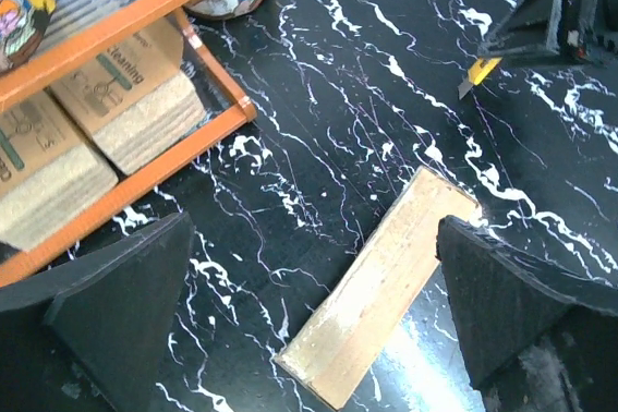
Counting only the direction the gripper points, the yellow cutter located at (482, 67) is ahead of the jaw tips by two hundred seventy-seven millimetres.
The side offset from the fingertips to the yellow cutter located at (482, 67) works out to one hundred sixty-seven millimetres right.
